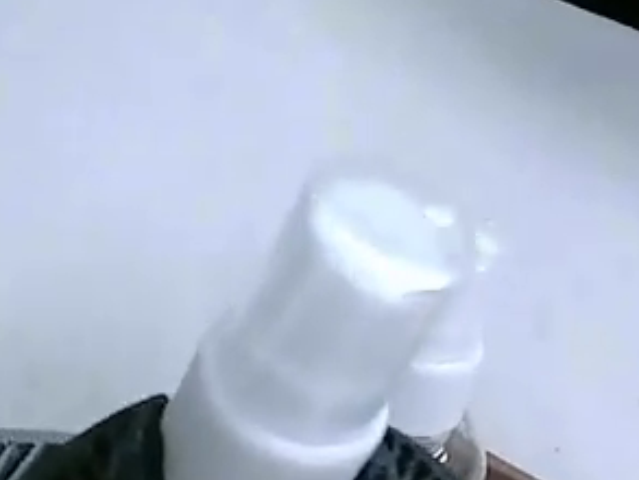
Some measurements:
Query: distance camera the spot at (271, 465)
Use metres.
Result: It's about 0.118 metres away.
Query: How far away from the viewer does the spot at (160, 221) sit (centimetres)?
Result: Its depth is about 37.0 centimetres.
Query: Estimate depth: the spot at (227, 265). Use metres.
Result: Around 0.359 metres.
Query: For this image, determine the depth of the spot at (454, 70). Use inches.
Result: That's 17.3 inches.
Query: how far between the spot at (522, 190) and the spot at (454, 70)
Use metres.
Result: I get 0.073 metres.
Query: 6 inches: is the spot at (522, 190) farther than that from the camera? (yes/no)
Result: yes
